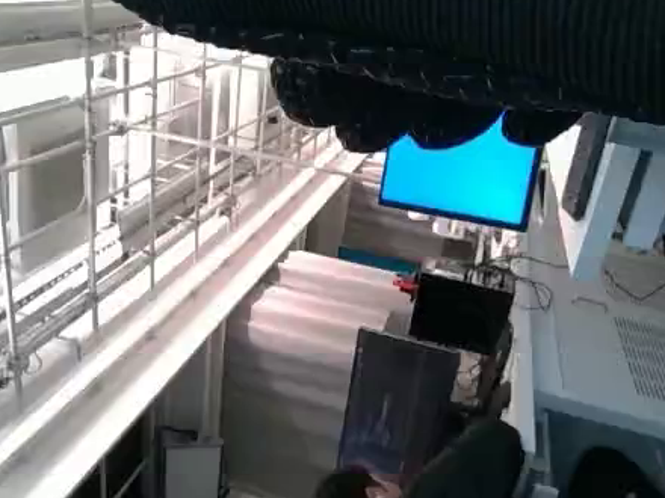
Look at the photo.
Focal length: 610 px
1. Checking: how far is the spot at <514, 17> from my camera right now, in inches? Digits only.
2.2
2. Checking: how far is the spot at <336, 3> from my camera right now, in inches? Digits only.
2.5
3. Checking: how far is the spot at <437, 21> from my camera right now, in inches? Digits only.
2.4
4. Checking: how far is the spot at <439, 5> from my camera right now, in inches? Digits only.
2.3
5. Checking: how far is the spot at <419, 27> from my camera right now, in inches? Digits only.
2.4
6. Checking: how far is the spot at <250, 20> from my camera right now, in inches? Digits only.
2.8
